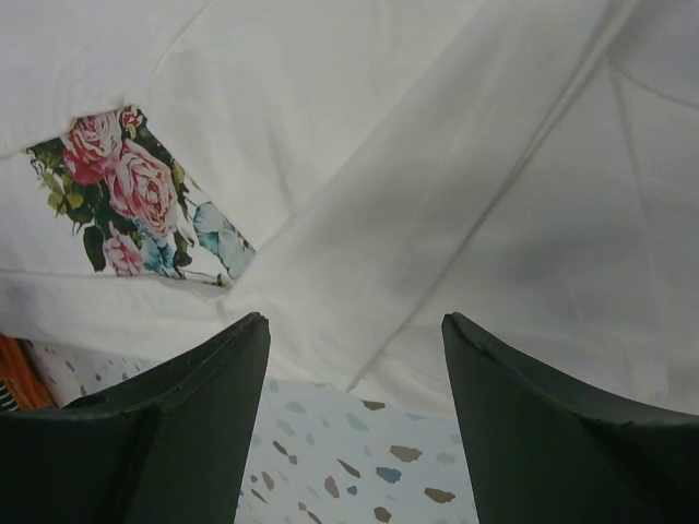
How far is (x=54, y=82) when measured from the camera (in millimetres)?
277

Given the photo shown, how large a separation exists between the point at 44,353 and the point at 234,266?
404 millimetres

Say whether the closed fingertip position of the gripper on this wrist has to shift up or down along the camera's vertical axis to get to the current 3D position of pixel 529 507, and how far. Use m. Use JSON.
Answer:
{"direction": "down", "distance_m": 0.025}

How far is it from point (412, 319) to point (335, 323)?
46 millimetres

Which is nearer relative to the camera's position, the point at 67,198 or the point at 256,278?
the point at 256,278

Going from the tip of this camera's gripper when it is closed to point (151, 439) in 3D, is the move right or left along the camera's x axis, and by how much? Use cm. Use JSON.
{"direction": "left", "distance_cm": 3.1}

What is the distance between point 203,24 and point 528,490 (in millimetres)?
221

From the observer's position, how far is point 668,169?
13.2 cm

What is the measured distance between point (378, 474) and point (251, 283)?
14.2 cm

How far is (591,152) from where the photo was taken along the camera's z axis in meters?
0.14

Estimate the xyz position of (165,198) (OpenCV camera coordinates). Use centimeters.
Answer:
(-11.9, -4.4, 26.4)

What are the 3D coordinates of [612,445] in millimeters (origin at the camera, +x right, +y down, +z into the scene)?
(31, 21, 51)

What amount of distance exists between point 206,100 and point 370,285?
0.12 metres

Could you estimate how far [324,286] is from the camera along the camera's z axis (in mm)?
225

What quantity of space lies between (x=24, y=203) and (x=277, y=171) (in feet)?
0.97

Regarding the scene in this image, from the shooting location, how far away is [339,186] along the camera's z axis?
7.72 inches

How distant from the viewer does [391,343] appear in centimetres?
21.7

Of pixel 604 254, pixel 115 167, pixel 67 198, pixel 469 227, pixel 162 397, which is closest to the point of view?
pixel 162 397

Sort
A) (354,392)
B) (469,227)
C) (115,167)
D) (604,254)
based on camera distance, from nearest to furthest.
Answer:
(604,254)
(469,227)
(354,392)
(115,167)

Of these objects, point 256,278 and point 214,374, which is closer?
point 214,374

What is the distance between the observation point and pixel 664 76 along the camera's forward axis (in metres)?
0.12

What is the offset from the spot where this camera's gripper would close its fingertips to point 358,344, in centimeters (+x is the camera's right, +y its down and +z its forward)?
(0.2, 2.2, 7.8)

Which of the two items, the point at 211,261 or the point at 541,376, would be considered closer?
the point at 541,376

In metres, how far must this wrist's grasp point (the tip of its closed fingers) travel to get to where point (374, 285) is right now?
0.06

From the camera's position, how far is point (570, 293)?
16.2 centimetres

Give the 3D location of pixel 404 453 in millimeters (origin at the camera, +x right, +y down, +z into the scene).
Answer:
(27, 107, 247)

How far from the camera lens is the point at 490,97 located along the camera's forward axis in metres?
0.15
